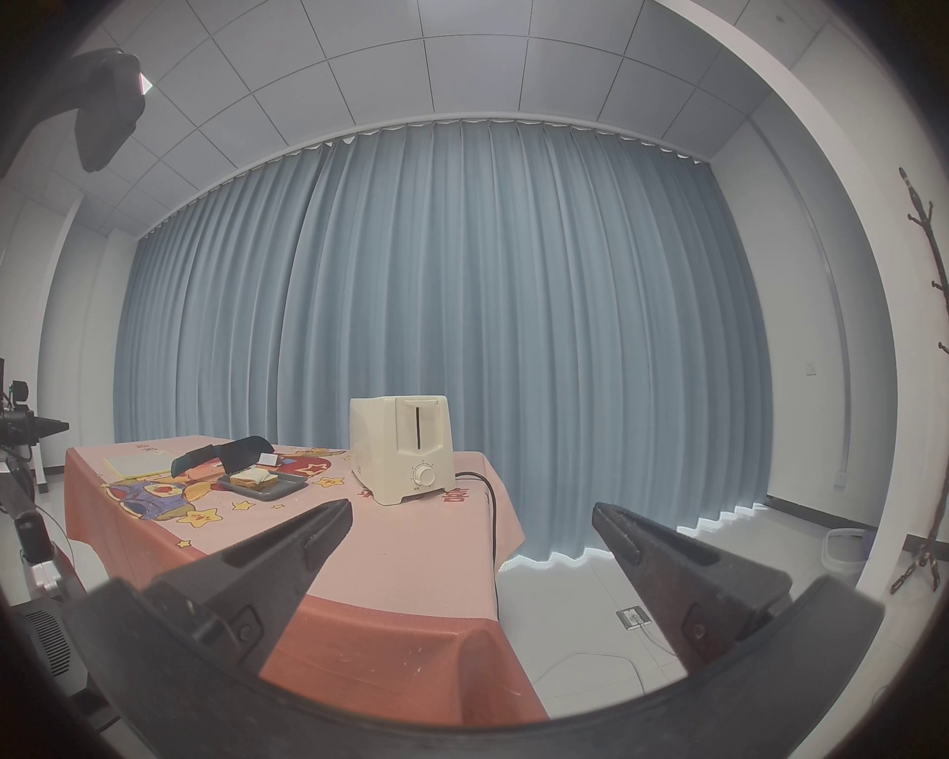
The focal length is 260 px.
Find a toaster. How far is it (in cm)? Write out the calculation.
Pixel: (400, 436)
Opposite edges: (397, 395), (404, 497)
Size in pixels = sqrt((404 - 397)**2 + (497 - 395)**2) = 102 px
Physical size ~ 15.1 cm
Distance from the camera = focal length * physical size / size in pixels = 260 * 15.1 / 102 = 38.5 cm
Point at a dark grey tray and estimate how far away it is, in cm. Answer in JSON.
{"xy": [272, 494], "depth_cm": 31.7}
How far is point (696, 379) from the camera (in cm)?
120.3
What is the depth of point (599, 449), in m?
1.22
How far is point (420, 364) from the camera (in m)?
1.23
